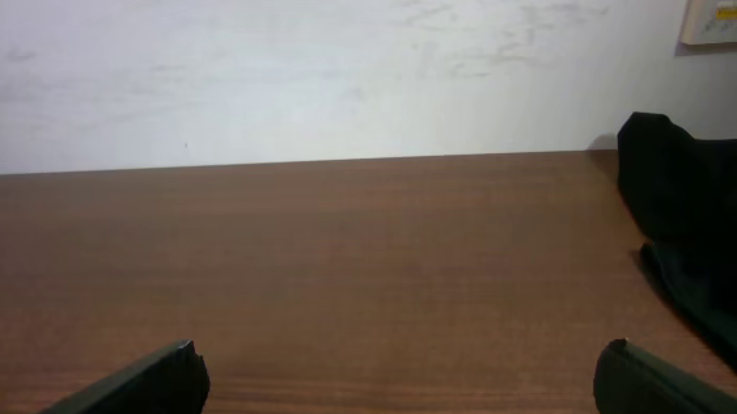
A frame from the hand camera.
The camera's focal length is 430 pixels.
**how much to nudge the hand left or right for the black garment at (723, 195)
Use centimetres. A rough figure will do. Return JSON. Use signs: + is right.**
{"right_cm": 28}

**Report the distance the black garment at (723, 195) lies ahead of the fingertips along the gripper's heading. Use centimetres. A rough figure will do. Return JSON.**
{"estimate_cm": 27}

